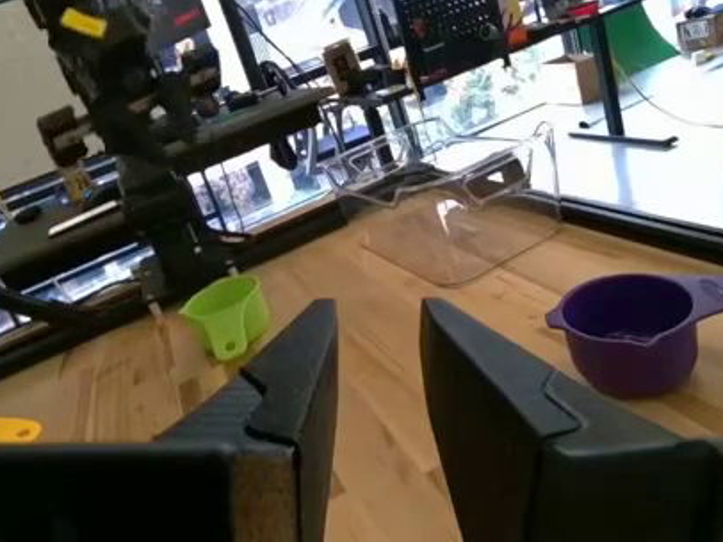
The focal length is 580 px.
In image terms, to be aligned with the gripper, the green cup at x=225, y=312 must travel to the right.
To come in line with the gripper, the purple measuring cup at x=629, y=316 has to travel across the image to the left.
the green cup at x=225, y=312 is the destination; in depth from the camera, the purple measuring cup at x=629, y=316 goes farther
